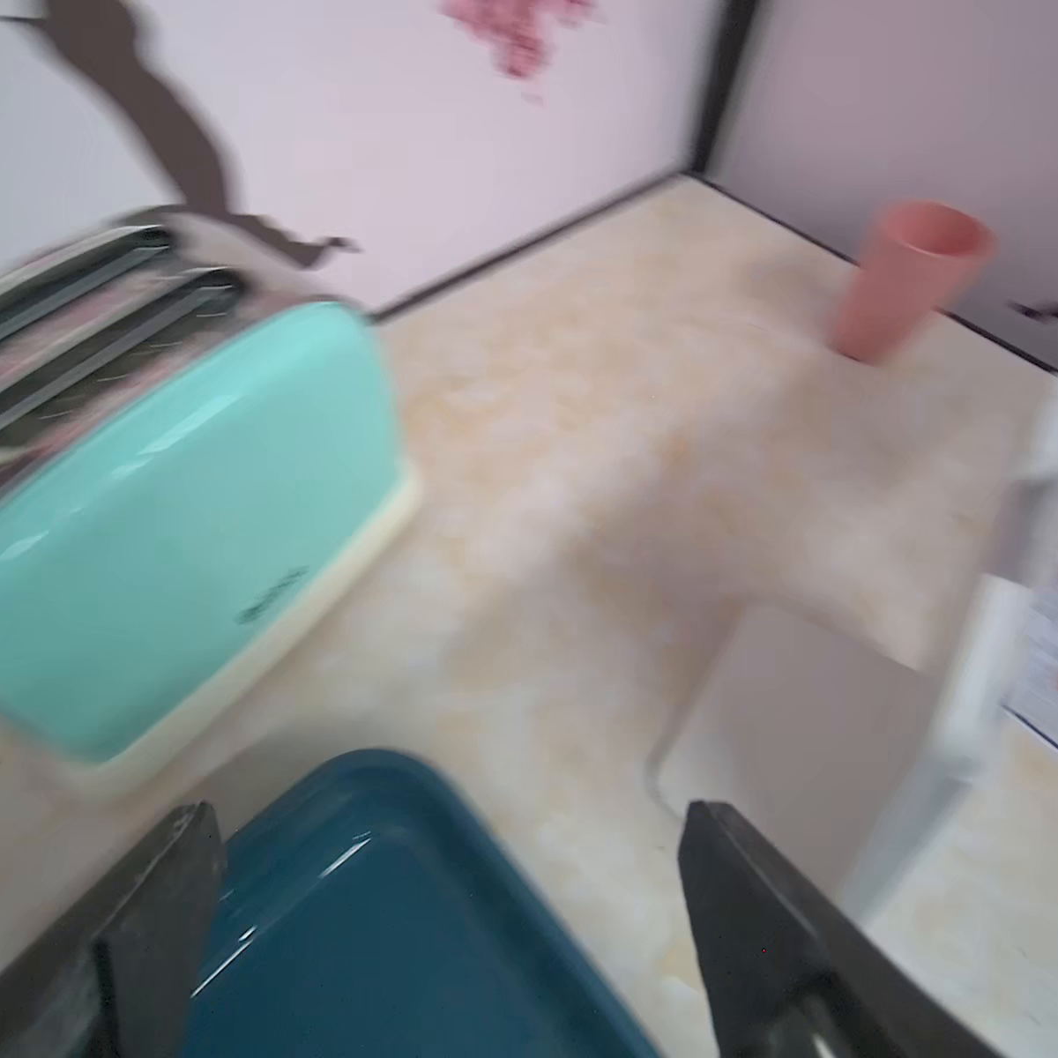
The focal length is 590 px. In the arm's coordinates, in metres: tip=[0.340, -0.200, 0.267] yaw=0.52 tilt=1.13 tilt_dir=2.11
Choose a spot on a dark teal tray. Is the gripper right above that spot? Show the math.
Dark teal tray: at (386, 945)
Where the gripper would land: (460, 947)
Gap right in the picture ≈ -0.038 m
Gap up in the picture ≈ 0.001 m
Picture right, in the arm's axes = (cos(yaw), sin(yaw)) = (cos(0.52), sin(0.52)) = (0.868, 0.497)
Picture up, in the arm's axes = (-sin(yaw), cos(yaw)) = (-0.497, 0.868)
Move = gap right × picture right + gap up × picture up = -0.038 × (0.868, 0.497) + 0.001 × (-0.497, 0.868) = (-0.033, -0.018) m
New position = tip + move = (0.340, -0.200) + (-0.033, -0.018) = (0.307, -0.218) m
Distance to move = √((-0.033)² + (-0.018)²) = 0.038 m
Lined up (within 0.02 m)? 0.038 ≥ 0.02, so no
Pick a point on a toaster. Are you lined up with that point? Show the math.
Toaster: at (151, 394)
Where the gripper would land: (460, 947)
Gap right in the picture ≈ -0.128 m
Gap up in the picture ≈ 0.173 m
Picture right, in the arm's axes = (cos(yaw), sin(yaw)) = (cos(0.52), sin(0.52)) = (0.868, 0.497)
Picture up, in the arm's axes = (-sin(yaw), cos(yaw)) = (-0.497, 0.868)
Move = gap right × picture right + gap up × picture up = -0.128 × (0.868, 0.497) + 0.173 × (-0.497, 0.868) = (-0.197, 0.087) m
New position = tip + move = (0.340, -0.200) + (-0.197, 0.087) = (0.143, -0.113) m
Distance to move = √((-0.197)² + 0.087²) = 0.215 m
Lined up (within 0.02 m)? 0.215 ≥ 0.02, so no
